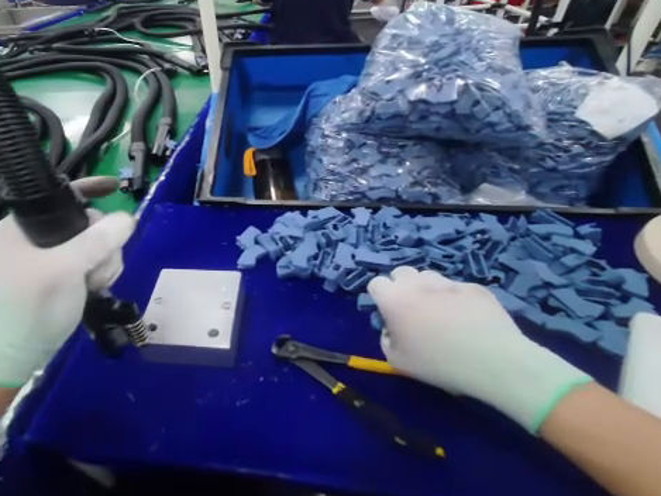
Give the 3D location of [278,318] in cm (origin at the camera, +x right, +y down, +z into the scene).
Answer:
(-5.9, 9.6, 49.9)

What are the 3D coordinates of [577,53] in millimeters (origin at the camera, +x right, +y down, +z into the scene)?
(426, -449, 804)

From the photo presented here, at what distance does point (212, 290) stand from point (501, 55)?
54.7 cm

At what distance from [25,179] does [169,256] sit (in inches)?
12.81

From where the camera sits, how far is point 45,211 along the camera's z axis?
0.239 m

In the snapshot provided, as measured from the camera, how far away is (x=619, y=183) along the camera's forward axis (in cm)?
76.6

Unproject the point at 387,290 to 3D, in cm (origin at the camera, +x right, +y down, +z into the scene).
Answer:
(4.6, 4.7, 44.0)

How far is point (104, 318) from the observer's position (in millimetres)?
336

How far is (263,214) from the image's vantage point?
628 mm

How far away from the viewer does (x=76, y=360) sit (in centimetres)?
44.1

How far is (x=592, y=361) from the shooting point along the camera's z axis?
1.615ft

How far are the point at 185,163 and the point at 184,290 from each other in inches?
16.92

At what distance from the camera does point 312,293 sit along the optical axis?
1.736 ft

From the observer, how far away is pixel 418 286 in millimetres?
430

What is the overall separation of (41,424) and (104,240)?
0.895ft

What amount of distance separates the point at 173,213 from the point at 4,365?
1.308 feet

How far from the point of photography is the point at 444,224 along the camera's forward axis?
586mm

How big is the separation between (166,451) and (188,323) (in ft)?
0.413
